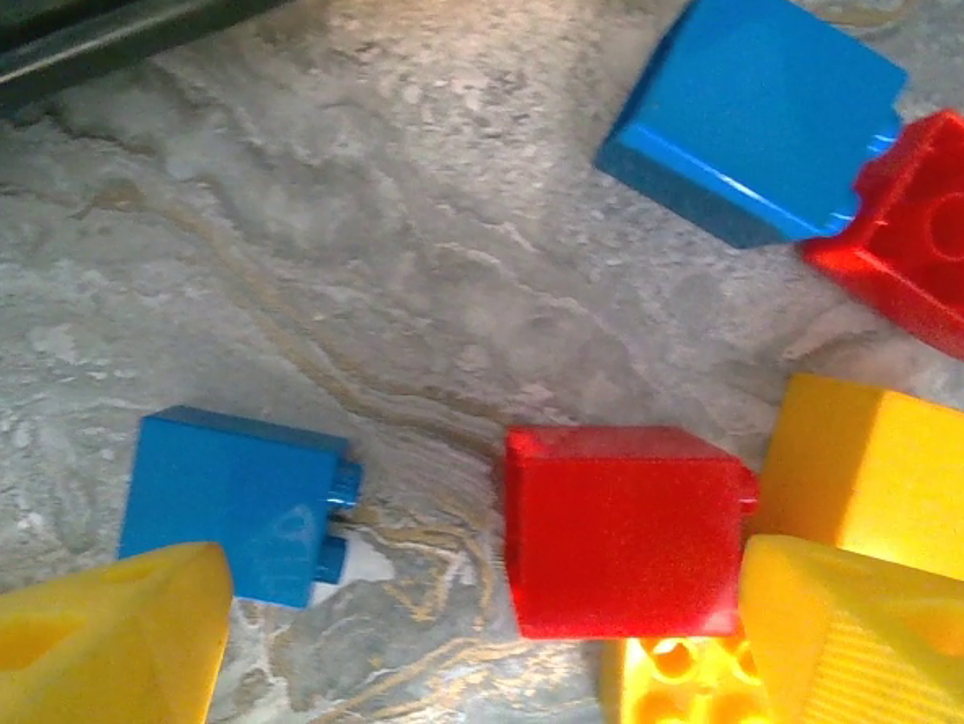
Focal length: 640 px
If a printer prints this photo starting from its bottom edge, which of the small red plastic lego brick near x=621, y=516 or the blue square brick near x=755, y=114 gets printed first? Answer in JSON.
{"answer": "the small red plastic lego brick"}
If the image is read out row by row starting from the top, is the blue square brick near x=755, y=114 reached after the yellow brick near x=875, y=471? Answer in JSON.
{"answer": "no"}
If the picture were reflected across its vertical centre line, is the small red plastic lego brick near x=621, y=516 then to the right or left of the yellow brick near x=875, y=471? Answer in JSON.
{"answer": "right"}
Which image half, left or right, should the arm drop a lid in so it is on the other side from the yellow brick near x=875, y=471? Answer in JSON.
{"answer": "left"}
